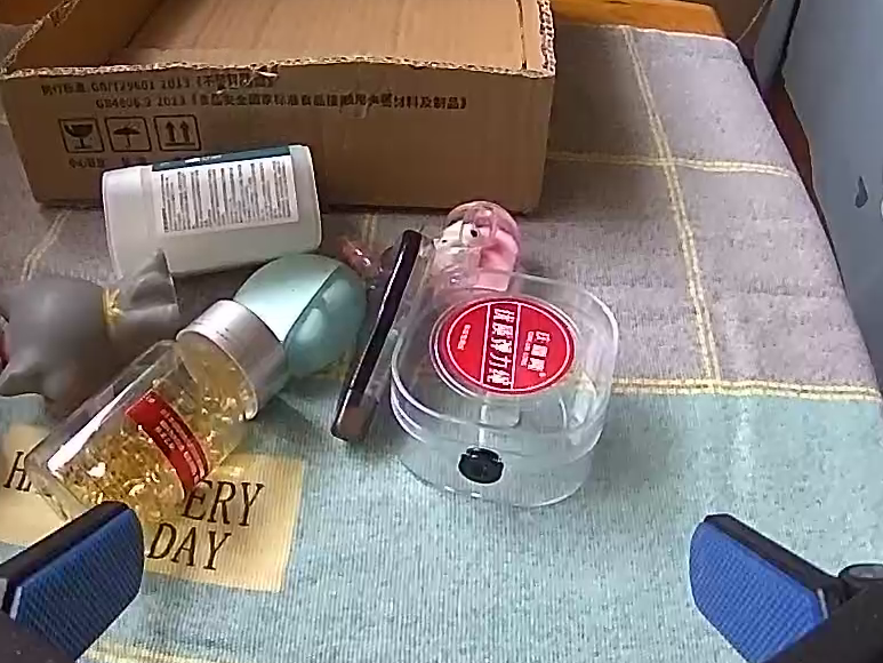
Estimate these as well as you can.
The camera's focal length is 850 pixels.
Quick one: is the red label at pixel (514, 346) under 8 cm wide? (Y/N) Y
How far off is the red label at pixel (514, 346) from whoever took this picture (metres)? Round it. 0.28 m
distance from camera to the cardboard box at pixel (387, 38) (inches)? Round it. 19 in
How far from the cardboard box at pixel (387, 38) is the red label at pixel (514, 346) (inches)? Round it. 11 in
